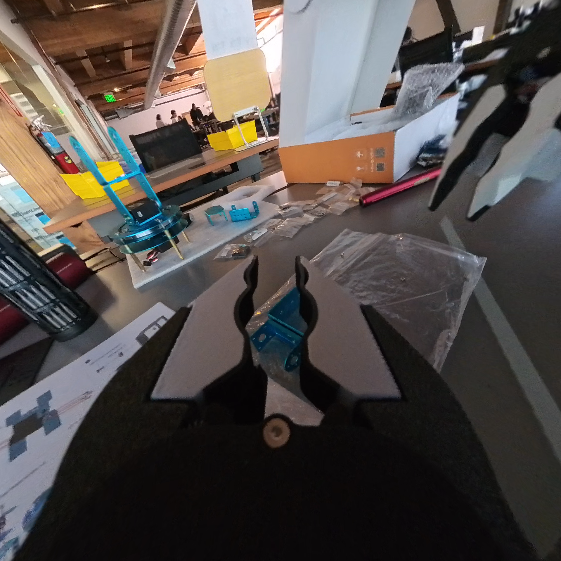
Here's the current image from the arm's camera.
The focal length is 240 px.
**Question:** distance from camera to pixel (1, 421)? I need it in m. Tell me briefly.
**Answer:** Close to 0.23 m.

**Question:** Of the two, pixel (10, 44) and pixel (538, 368), which one is farther back? Answer in a sentence.
**Answer:** Pixel (10, 44) sits farther back.

**Question:** Pixel (19, 87) and pixel (148, 335): which of them is farther from the lens? Answer in a sentence.
**Answer:** Pixel (19, 87) is farther.

**Question:** I'd like the distance from the camera to pixel (77, 134). I need it in m. Tell me briefly.
**Answer:** About 4.31 m.

**Question:** Looking at this photo, what's the depth of pixel (69, 22)? I need it in m. Tell me briefly.
**Answer:** Roughly 4.23 m from the viewpoint.

**Question:** Estimate how far pixel (10, 44) lies from pixel (69, 22) in the physical scene. I need it in m. Answer in a sentence.
**Answer:** I'd say 1.77 m.

**Question:** Measure the straight-line distance from pixel (1, 421) to pixel (77, 134). I need it in m. Tell me briefly.
**Answer:** 6.04 m or so.

